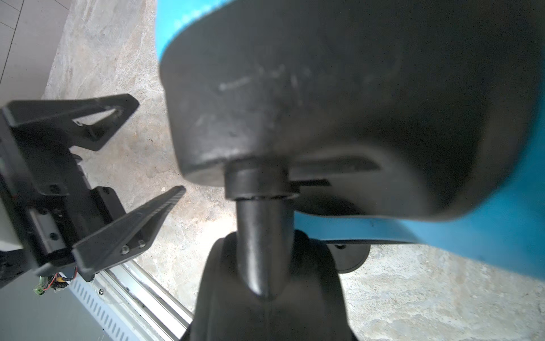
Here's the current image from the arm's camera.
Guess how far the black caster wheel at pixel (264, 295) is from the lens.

0.052 meters

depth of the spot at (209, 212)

0.289 meters

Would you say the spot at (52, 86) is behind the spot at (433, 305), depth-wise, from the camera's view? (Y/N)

Y

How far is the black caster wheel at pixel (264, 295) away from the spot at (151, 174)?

0.342 meters

